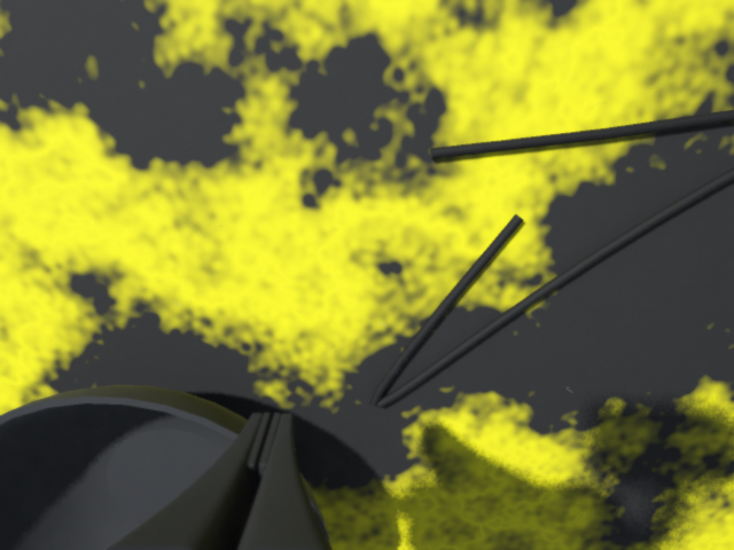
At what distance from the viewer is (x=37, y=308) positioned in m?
0.219

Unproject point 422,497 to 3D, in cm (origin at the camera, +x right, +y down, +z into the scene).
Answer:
(2.9, 11.8, 25.5)

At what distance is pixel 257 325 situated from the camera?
222 mm

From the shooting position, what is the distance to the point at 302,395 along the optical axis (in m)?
0.234

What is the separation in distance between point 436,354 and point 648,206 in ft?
0.364

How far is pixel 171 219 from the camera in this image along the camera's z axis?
205 mm

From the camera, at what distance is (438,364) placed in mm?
224

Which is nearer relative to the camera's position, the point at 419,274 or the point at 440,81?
the point at 440,81

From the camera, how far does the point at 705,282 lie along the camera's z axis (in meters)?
0.215

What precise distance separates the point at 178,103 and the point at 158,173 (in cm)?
2.9

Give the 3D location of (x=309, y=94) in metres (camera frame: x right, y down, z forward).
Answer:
(-0.023, -0.070, 0.188)

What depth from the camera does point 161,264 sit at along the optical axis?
0.212 m

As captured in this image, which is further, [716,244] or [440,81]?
[716,244]

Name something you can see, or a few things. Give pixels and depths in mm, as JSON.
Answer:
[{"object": "bowl", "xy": [104, 463], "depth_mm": 243}]

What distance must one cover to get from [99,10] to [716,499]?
1.200ft

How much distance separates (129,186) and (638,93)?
0.208 meters

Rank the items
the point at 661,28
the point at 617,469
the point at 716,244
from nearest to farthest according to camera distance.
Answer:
the point at 661,28, the point at 716,244, the point at 617,469

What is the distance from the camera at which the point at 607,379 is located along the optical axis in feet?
0.759
